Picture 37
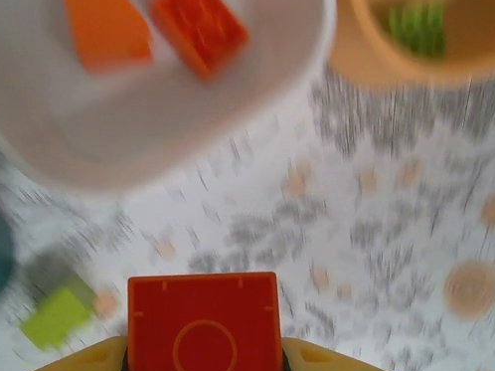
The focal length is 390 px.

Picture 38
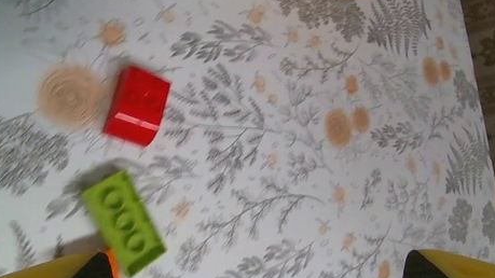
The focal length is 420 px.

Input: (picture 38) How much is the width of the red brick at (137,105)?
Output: 3 cm.
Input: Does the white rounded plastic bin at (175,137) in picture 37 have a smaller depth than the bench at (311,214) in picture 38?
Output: Yes.
